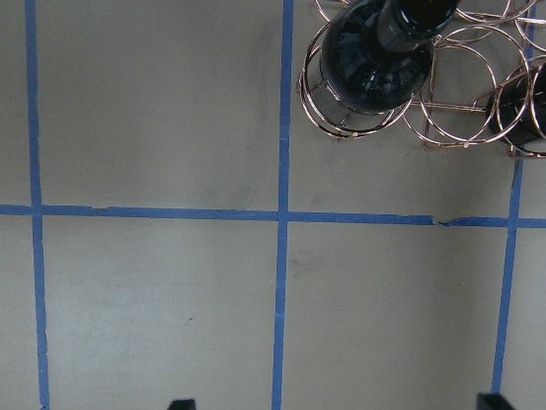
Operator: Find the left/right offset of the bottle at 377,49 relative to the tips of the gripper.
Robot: In the left-right direction, the bottle at 377,49 is displaced from the claw by 3.2 cm right.
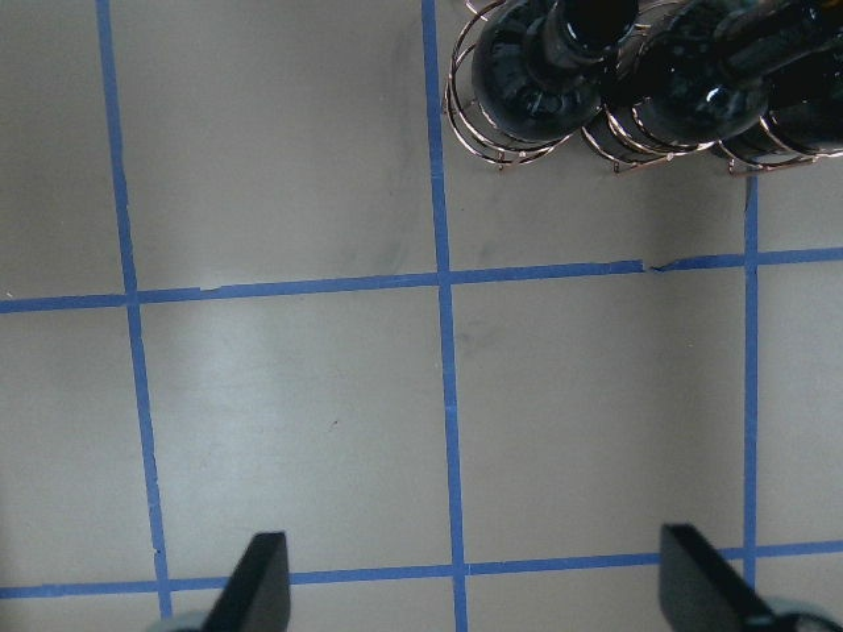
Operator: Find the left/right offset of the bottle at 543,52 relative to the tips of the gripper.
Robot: In the left-right direction, the bottle at 543,52 is displaced from the claw by 4.3 cm right.
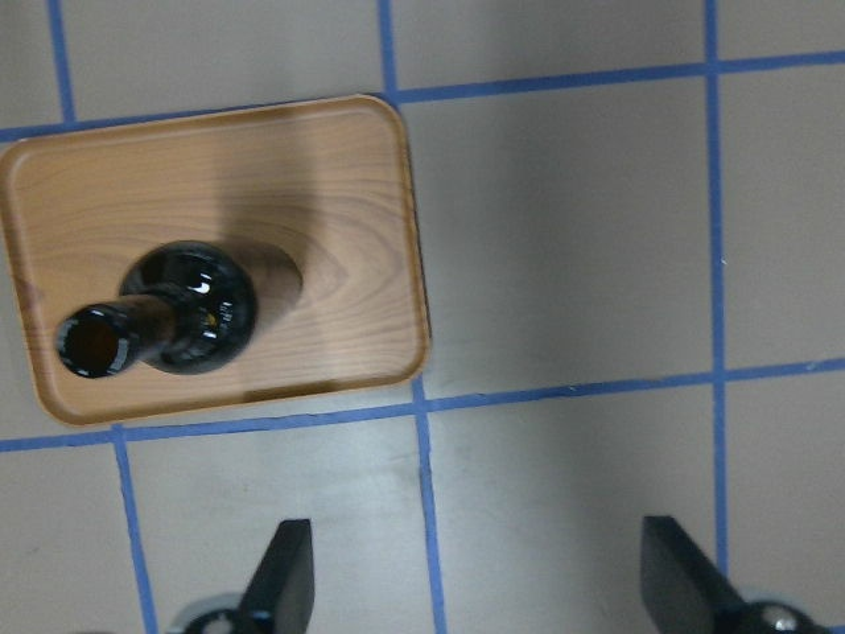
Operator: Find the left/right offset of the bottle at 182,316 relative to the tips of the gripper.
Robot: In the left-right direction, the bottle at 182,316 is displaced from the claw by 12.5 cm left.
